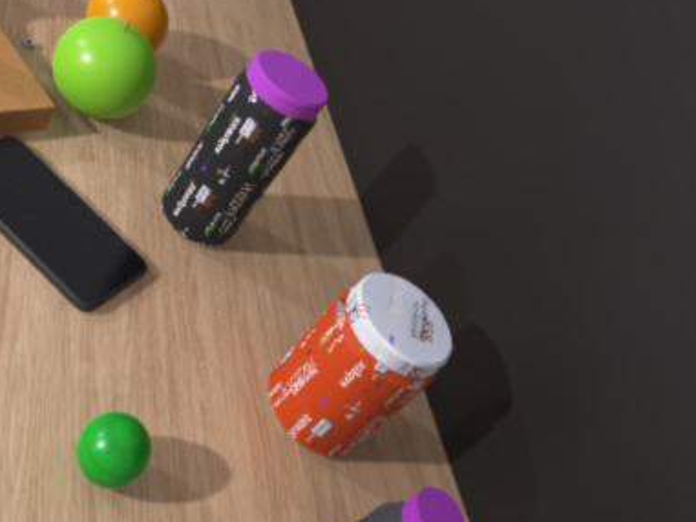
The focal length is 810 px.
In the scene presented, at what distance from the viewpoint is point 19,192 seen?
523mm

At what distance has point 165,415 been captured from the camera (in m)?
0.491

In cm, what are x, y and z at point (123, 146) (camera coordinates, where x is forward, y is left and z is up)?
(62.9, 18.1, 9.2)

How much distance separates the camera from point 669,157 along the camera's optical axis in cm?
51.7

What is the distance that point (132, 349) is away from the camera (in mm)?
508

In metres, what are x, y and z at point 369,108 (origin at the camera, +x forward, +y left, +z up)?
(0.801, -0.022, 0.152)

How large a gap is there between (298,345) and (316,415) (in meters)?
0.046

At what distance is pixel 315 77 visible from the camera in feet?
1.827

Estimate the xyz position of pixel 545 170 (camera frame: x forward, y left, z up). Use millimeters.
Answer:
(597, -141, 66)

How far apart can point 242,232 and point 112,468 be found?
0.883 feet

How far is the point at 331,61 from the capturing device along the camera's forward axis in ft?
2.903

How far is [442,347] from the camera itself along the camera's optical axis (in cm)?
50.7

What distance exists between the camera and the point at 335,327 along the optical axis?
498 mm

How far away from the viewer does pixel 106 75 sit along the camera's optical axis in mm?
582
